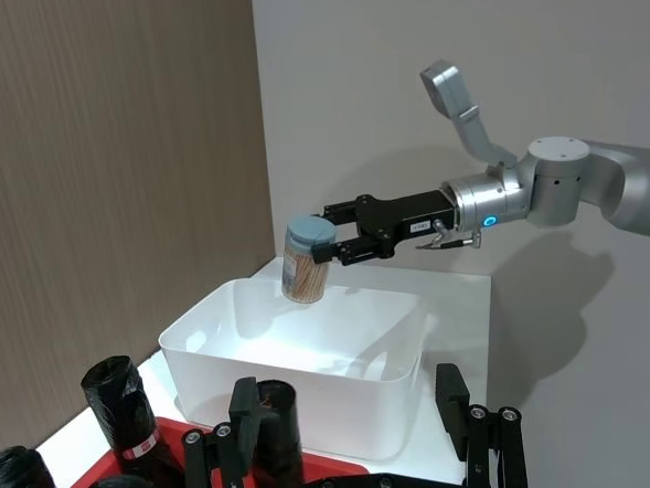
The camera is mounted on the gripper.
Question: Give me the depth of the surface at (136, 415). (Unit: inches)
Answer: 14.5 inches

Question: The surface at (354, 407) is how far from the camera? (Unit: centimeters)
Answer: 43.5 centimeters

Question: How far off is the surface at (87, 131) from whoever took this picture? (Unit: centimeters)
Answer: 54.5 centimeters

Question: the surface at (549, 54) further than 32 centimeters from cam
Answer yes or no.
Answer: yes

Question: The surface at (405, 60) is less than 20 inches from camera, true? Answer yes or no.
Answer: no

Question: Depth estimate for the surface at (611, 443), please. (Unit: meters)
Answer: 0.909 meters

